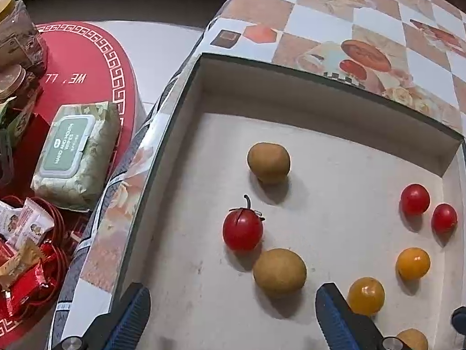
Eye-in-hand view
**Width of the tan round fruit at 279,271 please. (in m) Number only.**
0.027

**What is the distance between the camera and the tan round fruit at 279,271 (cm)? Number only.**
13.9

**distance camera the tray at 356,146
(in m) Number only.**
0.188

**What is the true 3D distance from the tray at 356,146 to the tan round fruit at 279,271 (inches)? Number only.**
4.5

